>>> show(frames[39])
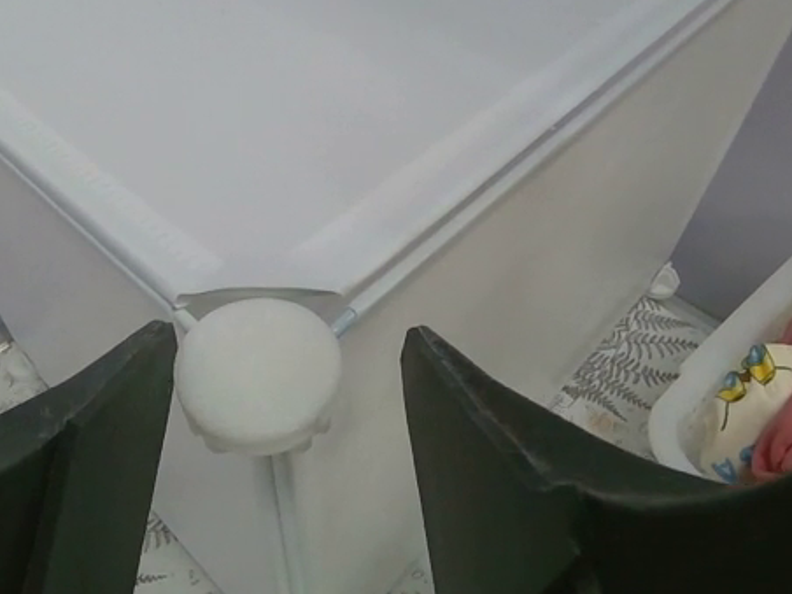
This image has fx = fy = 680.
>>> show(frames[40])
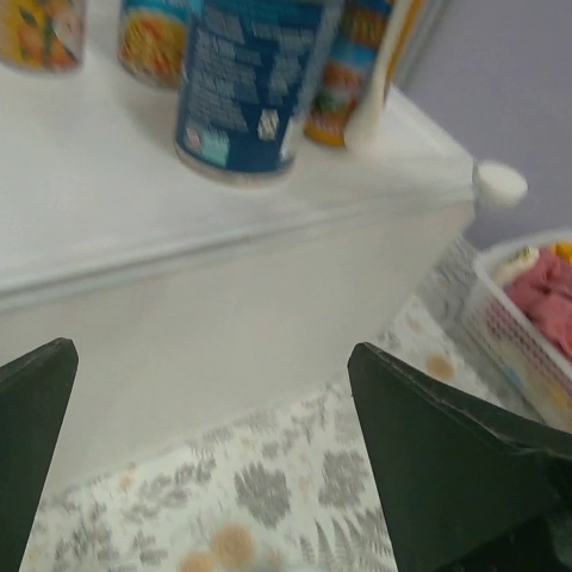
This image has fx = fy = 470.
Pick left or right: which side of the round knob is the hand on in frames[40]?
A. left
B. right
A
